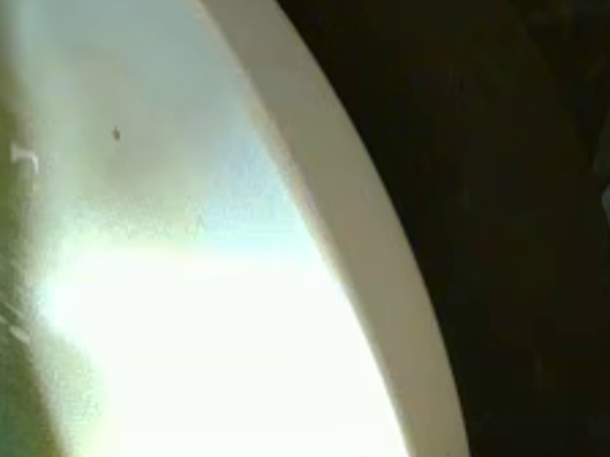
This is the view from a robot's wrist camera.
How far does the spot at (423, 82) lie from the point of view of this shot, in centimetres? 8.8 centimetres.
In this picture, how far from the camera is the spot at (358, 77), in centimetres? 9.3 centimetres.
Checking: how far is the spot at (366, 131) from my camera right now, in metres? 0.094 metres.
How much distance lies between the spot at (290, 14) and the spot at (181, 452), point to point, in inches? 2.4 inches.
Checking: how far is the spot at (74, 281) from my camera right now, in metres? 0.128 metres.
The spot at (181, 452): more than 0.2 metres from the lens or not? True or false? False.
